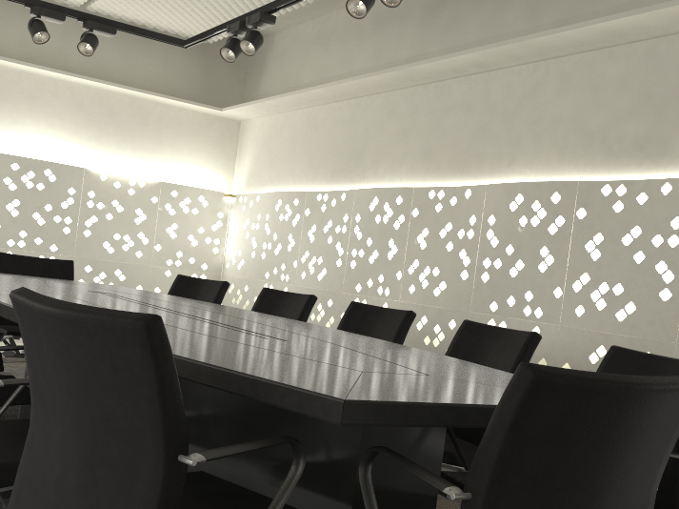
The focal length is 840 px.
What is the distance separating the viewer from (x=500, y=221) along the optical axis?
4185mm

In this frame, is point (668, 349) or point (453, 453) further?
point (668, 349)

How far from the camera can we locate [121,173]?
21.2 ft

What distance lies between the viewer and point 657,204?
347 cm

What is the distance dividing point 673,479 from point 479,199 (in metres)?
2.58

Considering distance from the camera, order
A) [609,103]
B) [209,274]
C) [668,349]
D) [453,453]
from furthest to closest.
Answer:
[209,274], [609,103], [668,349], [453,453]

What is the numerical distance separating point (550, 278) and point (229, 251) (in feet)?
11.6

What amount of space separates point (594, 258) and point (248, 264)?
3202mm

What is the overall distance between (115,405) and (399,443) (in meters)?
0.67

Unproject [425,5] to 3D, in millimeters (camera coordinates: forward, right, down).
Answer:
(5057, 504, -1464)

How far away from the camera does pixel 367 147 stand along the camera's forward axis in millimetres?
5389

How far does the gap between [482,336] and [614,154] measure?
1.38m

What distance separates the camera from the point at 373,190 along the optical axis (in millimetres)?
5106

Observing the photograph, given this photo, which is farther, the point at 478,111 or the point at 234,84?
the point at 234,84

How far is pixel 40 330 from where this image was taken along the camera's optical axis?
1.39 metres

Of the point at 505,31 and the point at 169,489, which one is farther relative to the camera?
the point at 505,31

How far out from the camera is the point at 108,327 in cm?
125

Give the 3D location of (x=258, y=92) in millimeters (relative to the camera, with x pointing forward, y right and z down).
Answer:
(6776, -645, -1282)

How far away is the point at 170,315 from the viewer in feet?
8.92

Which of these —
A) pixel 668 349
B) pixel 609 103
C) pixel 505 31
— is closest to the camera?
pixel 668 349

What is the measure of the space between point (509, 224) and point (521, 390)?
299cm

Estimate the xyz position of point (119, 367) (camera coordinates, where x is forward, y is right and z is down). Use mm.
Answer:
(1268, -333, 171)

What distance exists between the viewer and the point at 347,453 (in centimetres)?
170
